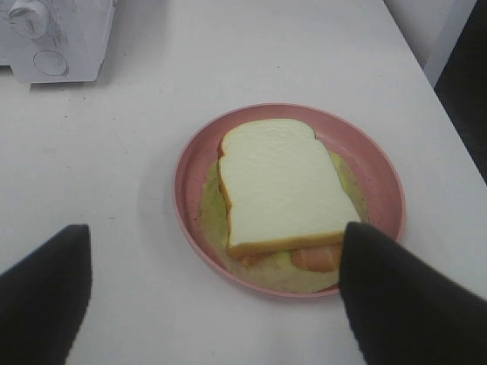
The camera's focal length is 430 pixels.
claw tip to the sandwich located at <286, 187> distance: 0.26 m.
